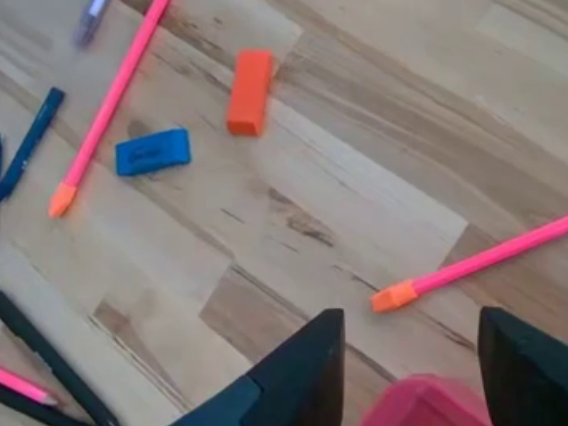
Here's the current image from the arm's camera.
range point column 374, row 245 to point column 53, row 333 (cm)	22.3
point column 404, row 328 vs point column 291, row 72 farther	point column 291, row 72
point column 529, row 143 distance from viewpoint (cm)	24.7
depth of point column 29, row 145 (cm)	38.6
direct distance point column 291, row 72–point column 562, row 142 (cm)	15.7
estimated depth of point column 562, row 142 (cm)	24.0
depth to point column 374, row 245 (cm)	27.4
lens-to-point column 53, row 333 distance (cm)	35.9
